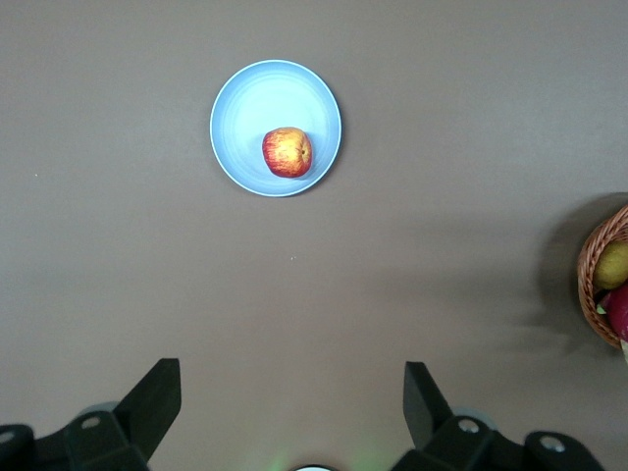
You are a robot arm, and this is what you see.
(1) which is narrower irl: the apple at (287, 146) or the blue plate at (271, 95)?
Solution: apple
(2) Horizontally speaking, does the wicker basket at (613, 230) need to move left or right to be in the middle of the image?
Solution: left
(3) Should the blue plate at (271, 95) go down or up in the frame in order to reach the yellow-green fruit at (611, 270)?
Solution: down
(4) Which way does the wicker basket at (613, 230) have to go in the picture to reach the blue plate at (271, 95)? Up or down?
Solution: up
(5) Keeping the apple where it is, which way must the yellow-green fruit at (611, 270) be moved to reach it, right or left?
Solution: left
